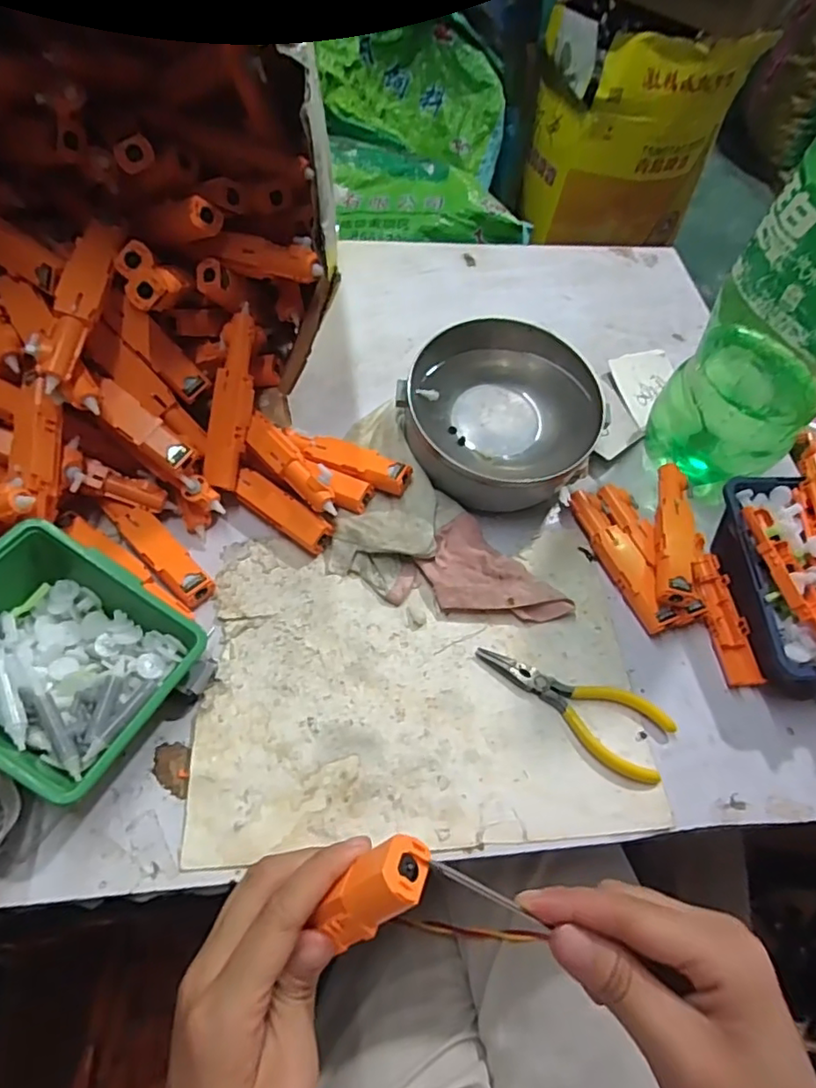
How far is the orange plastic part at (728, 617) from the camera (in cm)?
43.1
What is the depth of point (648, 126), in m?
0.938
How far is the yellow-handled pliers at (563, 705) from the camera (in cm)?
38.3
